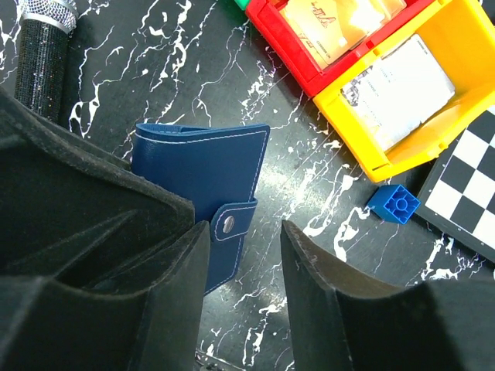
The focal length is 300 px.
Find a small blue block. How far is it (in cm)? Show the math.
Location: (392, 202)
Edges: (378, 190), (409, 217)
Apparent size = sqrt((409 - 378)**2 + (217 - 190)**2) = 41 px
Actual size ~ 4.5 cm
Distance from the camera = focal length * actual size / apparent size = 300 * 4.5 / 41 = 32.9 cm
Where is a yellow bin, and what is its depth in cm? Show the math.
Location: (456, 30)
Edges: (385, 40), (457, 133)
Apparent size = sqrt((457 - 385)**2 + (133 - 40)**2) = 118 px
Actual size ~ 11.8 cm
Distance from the camera = focal length * actual size / apparent size = 300 * 11.8 / 118 = 30.0 cm
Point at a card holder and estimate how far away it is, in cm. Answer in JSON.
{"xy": [210, 166], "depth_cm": 13.3}
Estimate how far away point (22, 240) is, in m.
0.080
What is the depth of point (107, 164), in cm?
9.0
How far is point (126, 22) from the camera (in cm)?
34.0
